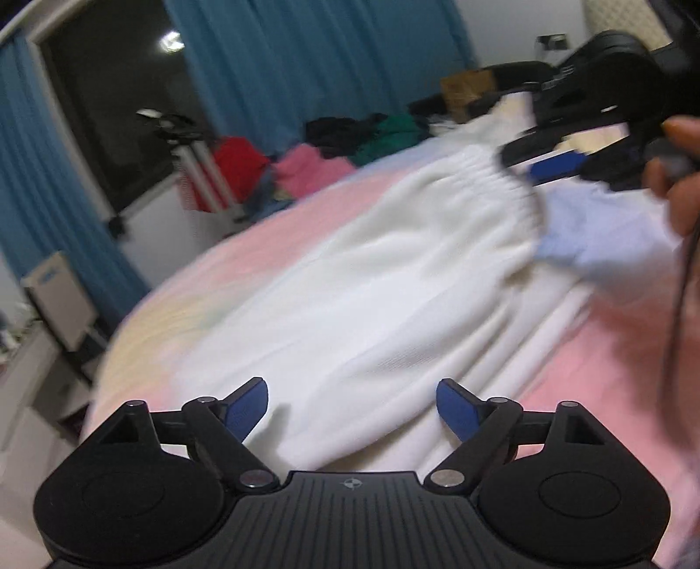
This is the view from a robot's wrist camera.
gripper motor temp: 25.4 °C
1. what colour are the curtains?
Blue
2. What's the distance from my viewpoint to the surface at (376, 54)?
1.49 m
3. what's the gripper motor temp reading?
25.4 °C
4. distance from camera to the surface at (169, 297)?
0.57 m
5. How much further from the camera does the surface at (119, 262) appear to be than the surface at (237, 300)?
1.04 m
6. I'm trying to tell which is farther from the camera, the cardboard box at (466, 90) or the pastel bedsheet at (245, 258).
the cardboard box
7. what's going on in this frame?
A wrist or hand-held camera view of a white piece of fabric lying on a pastel bed, with black gripper fingers in the foreground and another black gripper reaching in from the right.
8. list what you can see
White cloth, a pastel bedsheet, black grippers, part of a hand, curtains, a dark window, a chair, a brown box and some piled clothes.
